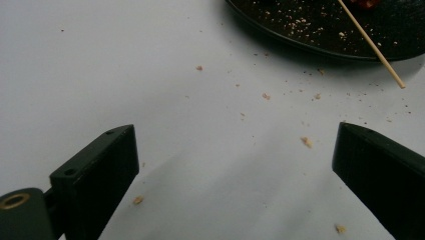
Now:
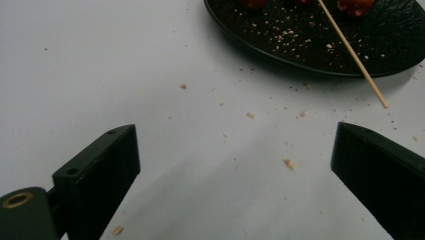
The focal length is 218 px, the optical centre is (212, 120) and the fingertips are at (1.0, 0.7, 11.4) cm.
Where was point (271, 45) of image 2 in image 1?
[285, 31]
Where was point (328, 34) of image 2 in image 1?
[340, 23]
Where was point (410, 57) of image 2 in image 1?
[423, 44]
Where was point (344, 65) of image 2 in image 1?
[358, 50]
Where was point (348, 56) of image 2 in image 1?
[362, 43]
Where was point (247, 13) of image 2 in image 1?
[260, 2]
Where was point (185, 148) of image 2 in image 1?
[203, 125]
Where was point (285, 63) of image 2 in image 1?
[300, 45]
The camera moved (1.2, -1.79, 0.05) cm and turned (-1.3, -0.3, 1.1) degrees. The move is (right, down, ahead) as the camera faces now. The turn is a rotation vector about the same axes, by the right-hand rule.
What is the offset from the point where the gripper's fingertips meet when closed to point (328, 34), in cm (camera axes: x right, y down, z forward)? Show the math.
Same point in image 1: (340, 23)
Lens distortion: small
Without the rotation = (340, 23) rotated by (1.3, 0.3, -1.1) degrees = (341, 14)
Disparity in y = 14 - 34 = -20 px
Pixels from centre = 14 - 120 = -106 px
Depth = (focal length · move down - pixels from centre · move ahead) / disparity = (218 · (-1.79) - (-106) · 0.05) / (-20) = (-390.22 - (-5.3)) / (-20) = -384.92 / (-20) = 19.2 cm
Right of the camera ≈ 10.3 cm
Down from the camera ≈ -7.7 cm
From the fingertips = (right, down, depth) - fingertips = (10.3, -7.7, 19.2) - (1.0, 0.7, 11.4) = (9.3, -8.4, 7.8) cm
Is that point where the fingertips would close? no
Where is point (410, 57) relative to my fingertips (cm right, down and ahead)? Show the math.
Same point in image 1: (423, 44)
Lens distortion: small
Without the rotation = (423, 44) rotated by (1.3, 0.3, -1.1) degrees = (425, 34)
Disparity in y = 34 - 57 = -23 px
Pixels from centre = 34 - 120 = -86 px
Depth = (focal length · move down - pixels from centre · move ahead) / disparity = (218 · (-1.79) - (-86) · 0.05) / (-23) = (-390.22 - (-4.3)) / (-23) = -385.92 / (-23) = 16.8 cm
Right of the camera = (x - centre x) · depth / focal length = (410 - 212) · 16.8 / 218 = 15.3 cm
Down from the camera = (y - centre y) · depth / focal length = (57 - 120) · 16.8 / 218 = -4.9 cm
From the fingertips = (right, down, depth) - fingertips = (15.3, -4.9, 16.8) - (1.0, 0.7, 11.4) = (14.3, -5.6, 5.4) cm
Is that point where the fingertips would close? no
